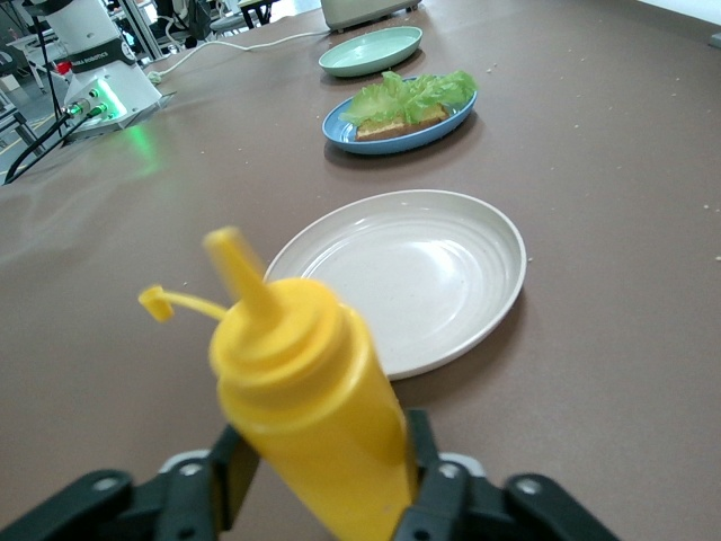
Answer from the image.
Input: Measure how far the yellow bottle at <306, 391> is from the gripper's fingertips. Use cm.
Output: 6.7 centimetres
